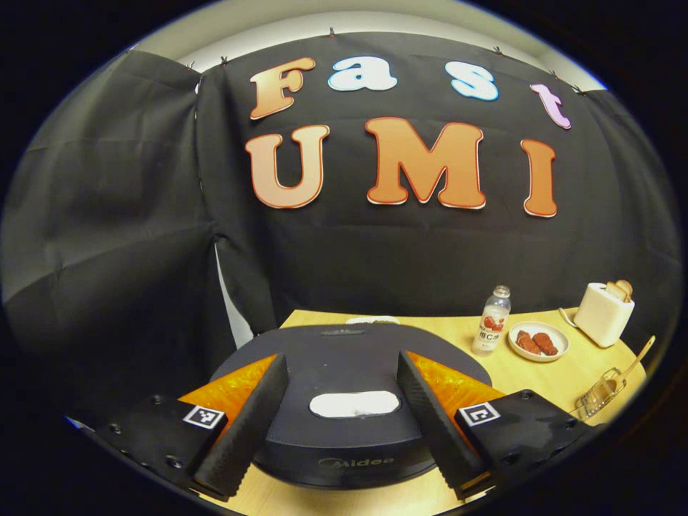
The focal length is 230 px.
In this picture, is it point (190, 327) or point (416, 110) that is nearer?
point (416, 110)

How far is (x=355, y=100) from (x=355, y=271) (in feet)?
2.067

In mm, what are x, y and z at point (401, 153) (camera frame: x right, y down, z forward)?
(166, -336, 577)

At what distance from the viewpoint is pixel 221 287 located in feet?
2.921

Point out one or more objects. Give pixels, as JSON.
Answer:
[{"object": "closed rice cooker", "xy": [351, 358]}]

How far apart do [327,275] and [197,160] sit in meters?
0.759

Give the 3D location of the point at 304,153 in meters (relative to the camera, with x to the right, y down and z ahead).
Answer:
(-0.122, -0.382, 0.656)

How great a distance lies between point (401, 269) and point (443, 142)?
45.0 centimetres

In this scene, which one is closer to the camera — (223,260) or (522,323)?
(522,323)

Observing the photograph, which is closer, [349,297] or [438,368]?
[438,368]

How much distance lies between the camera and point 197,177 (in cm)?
73.6

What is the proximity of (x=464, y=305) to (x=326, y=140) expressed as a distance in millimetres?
737

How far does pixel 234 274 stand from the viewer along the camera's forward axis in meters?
0.900

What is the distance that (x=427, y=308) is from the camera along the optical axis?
2.289 ft

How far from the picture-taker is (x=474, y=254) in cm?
60.7

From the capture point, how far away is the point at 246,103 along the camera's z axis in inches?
25.01

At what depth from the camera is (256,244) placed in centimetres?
87.2

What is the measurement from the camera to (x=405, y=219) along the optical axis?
63.3cm
